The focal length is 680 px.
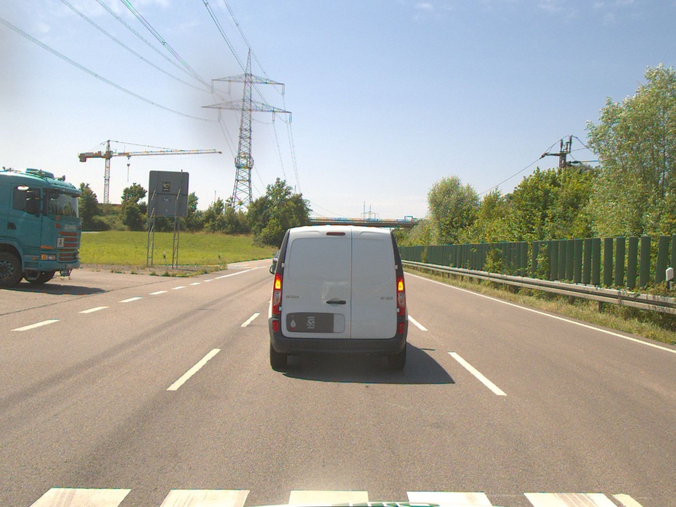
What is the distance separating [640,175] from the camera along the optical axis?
20.9 m

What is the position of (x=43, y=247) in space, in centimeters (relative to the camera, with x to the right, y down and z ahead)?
(-895, -17, 2087)

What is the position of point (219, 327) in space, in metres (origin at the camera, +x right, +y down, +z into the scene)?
(-2.28, 1.36, 13.22)

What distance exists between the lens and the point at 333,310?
8225mm

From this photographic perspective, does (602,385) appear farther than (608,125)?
No

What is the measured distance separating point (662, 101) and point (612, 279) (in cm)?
599

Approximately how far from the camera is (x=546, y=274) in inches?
854

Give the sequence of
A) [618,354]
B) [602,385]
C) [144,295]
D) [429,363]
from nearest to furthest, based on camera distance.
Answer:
[602,385] < [429,363] < [618,354] < [144,295]

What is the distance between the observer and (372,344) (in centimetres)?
818

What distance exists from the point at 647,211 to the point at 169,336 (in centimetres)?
1443

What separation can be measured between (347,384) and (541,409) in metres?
2.24

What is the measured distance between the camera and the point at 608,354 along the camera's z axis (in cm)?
1035

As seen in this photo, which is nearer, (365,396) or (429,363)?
(365,396)

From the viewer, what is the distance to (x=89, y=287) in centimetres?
2303

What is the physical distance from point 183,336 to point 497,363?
5.37 m

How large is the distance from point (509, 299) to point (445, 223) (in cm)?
3162

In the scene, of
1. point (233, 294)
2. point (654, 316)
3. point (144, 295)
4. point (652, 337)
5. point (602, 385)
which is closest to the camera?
point (602, 385)

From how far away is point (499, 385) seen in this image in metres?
7.71

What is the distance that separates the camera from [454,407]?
21.9 ft

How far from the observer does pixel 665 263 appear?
47.5 ft

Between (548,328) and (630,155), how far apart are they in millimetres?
9119

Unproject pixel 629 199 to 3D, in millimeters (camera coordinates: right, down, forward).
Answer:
(9019, -1586, 20926)
